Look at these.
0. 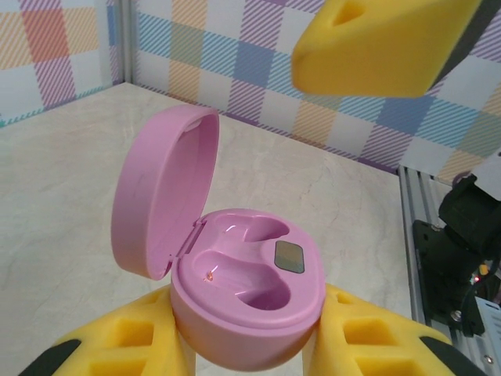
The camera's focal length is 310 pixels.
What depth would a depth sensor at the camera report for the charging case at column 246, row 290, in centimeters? ~7.4 cm
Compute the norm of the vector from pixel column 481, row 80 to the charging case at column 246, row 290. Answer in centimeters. ~71.4 cm
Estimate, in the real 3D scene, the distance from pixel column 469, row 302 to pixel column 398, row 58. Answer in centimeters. ~46.5 cm
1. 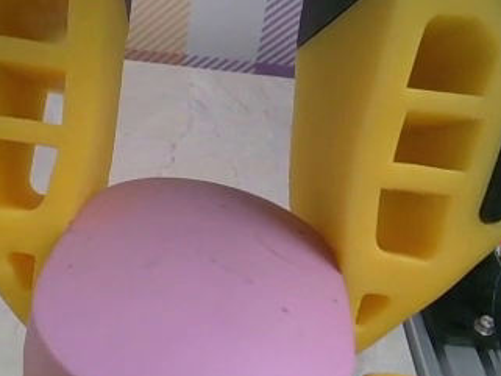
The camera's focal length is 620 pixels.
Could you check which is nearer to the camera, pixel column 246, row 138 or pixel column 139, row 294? Pixel column 139, row 294
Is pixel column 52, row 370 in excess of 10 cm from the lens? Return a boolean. False
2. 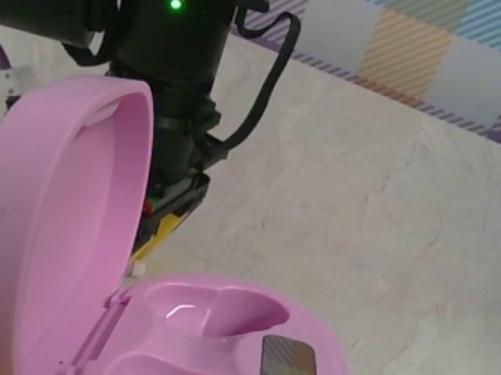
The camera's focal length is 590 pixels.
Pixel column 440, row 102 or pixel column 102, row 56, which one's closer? Pixel column 102, row 56
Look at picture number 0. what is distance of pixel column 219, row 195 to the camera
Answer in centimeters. ~49.7 cm
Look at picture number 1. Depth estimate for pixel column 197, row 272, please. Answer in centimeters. ~7.6 cm
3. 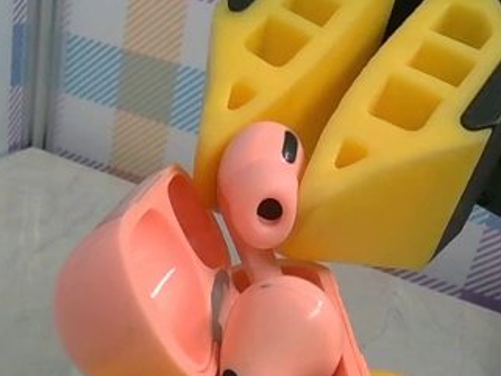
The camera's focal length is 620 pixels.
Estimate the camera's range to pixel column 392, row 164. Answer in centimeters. ~9.6 cm
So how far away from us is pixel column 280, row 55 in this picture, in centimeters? ~11.9 cm
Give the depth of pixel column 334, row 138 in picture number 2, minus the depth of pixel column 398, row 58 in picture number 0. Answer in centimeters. 53.5 cm
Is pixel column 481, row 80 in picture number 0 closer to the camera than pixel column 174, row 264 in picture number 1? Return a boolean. False
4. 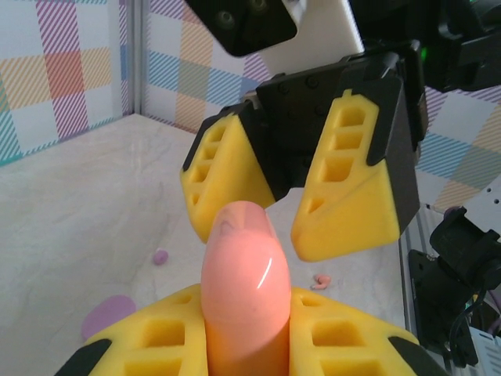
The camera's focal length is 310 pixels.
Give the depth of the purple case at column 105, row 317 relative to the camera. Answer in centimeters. ~32.6 cm
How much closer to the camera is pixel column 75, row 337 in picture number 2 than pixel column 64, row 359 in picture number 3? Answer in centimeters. 42.0 cm
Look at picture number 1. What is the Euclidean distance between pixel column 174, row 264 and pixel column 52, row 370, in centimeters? ~2.0 cm
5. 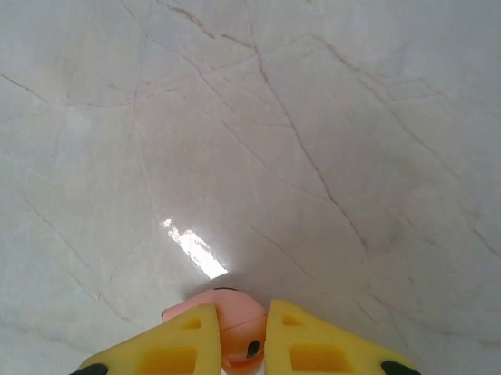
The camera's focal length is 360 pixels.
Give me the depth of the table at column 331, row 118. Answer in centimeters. ~9.1 cm
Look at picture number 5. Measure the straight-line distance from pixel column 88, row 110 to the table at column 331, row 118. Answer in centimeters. ~7.4 cm
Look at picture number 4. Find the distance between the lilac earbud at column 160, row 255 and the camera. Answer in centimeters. ~42.8 cm
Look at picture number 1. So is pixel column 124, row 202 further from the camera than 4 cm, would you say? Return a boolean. True
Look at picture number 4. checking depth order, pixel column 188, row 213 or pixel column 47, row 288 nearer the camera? Pixel column 188, row 213
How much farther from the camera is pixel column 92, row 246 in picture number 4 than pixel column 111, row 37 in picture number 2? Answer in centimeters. 13.1 cm
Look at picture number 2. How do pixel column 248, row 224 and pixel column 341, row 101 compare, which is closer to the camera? Pixel column 248, row 224
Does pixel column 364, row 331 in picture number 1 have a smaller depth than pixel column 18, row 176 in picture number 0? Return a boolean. True
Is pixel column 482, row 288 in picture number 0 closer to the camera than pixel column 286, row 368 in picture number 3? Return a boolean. False
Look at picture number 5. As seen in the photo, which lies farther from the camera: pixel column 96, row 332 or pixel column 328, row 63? Pixel column 96, row 332
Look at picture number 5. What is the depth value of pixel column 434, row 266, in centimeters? ~8.8 cm
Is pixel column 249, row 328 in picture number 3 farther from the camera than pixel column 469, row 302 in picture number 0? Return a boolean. False
